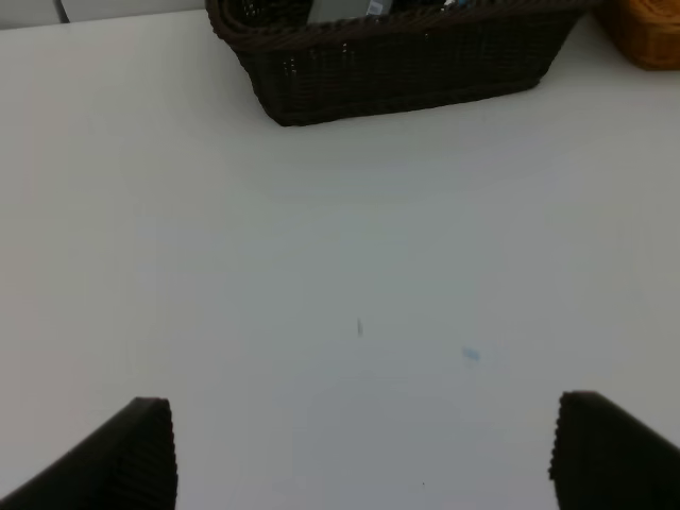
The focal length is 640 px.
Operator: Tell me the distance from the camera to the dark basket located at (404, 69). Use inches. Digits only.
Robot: 20.5
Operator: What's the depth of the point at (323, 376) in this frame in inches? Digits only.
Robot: 16.4
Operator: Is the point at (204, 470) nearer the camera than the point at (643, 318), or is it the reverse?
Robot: point at (204, 470)
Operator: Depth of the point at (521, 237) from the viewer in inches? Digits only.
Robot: 19.3
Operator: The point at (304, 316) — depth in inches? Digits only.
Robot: 17.6
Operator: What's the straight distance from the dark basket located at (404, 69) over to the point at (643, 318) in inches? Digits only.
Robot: 10.2
